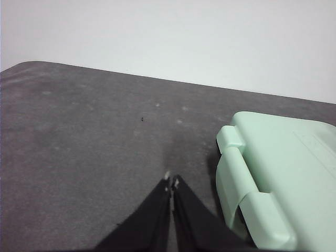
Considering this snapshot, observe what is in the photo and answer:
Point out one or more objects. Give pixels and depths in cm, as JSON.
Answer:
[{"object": "grey bench", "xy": [95, 148], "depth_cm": 36.2}]

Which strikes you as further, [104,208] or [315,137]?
[315,137]

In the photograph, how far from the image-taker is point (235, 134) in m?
0.306

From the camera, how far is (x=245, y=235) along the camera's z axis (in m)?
0.218

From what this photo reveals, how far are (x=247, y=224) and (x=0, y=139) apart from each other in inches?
13.61

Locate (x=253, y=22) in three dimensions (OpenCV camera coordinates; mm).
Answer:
(217, -276, 635)

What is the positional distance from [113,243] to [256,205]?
0.166 metres

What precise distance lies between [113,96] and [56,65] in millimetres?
252

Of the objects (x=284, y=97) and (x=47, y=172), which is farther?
(x=284, y=97)

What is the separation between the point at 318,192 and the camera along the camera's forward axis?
214 mm

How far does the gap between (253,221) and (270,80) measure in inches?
24.08

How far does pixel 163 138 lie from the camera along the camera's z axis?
0.418m

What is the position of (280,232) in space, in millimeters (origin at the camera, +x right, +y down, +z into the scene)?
(81, 79, 179)

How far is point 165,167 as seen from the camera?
1.142ft

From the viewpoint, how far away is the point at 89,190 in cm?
28.9

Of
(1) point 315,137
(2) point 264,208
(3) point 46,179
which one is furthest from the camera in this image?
(1) point 315,137

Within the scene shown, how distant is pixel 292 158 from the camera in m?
0.258

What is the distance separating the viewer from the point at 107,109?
47.9 centimetres
